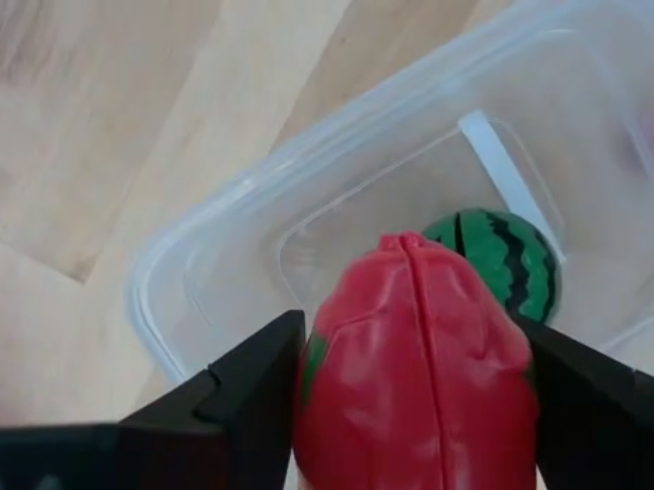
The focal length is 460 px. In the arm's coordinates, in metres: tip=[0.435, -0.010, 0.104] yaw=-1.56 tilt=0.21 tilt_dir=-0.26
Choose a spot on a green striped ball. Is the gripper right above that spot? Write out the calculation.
Green striped ball: pixel (501, 261)
Spot straight below the gripper: (411, 337)
Error right in the picture ≈ 0.039 m
Error up in the picture ≈ 0.010 m
Picture right, in the arm's axes = (cos(yaw), sin(yaw)) = (cos(-1.56), sin(-1.56)) = (0.011, -1.000)
Picture up, in the arm's axes = (-sin(yaw), cos(yaw)) = (1.000, 0.011)
Move = error right × picture right + error up × picture up = 0.039 × (0.011, -1.000) + 0.010 × (1.000, 0.011) = (0.010, -0.039) m
Target = tip + move = (0.435, -0.010) + (0.010, -0.039) = (0.445, -0.049) m
Distance to move = √(0.010² + (-0.039)²) = 0.040 m
Lined up (within 0.02 m)? 0.040 ≥ 0.02, so no
